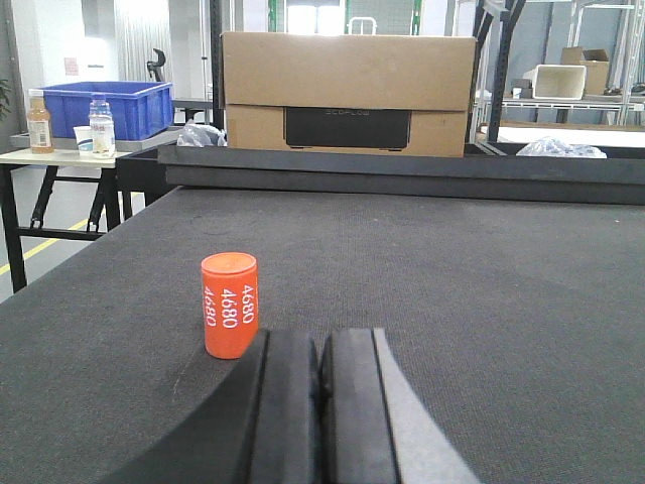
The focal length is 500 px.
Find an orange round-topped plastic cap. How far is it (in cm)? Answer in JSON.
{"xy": [227, 262], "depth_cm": 41.7}
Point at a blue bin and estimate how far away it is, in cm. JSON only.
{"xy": [139, 105], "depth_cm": 159.3}
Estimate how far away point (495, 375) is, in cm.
40.0
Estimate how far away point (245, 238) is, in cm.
71.0
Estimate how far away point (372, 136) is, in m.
0.96
